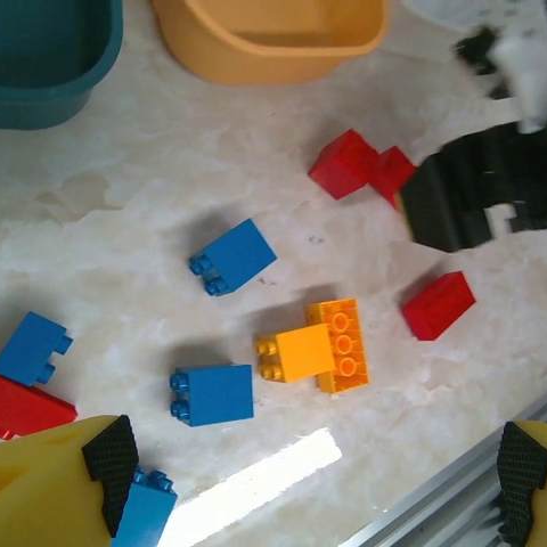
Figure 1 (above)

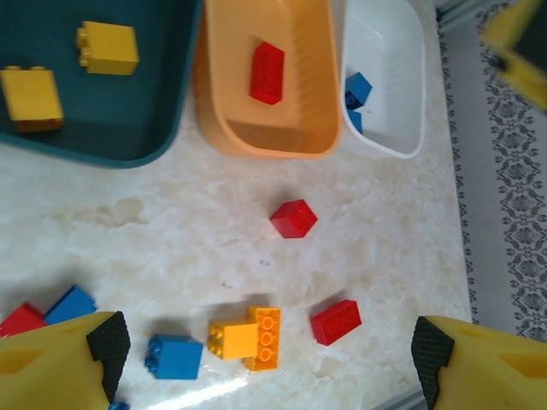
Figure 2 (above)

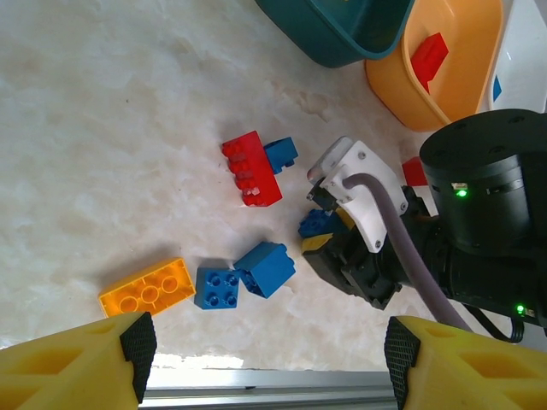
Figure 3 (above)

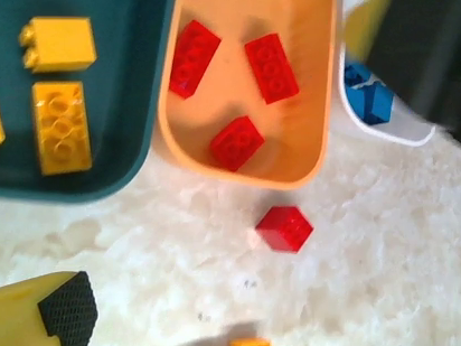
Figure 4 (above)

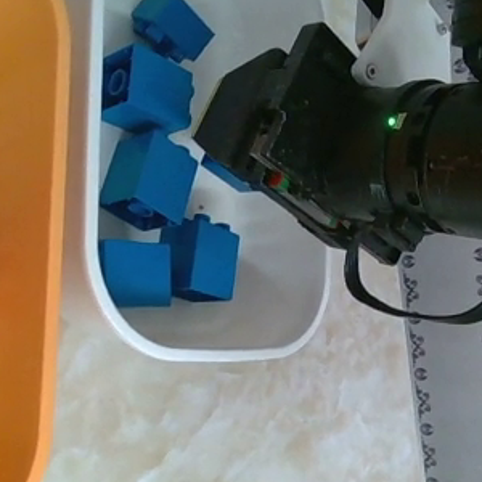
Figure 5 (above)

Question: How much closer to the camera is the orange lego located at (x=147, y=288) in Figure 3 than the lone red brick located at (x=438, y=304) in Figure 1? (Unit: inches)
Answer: 4.7

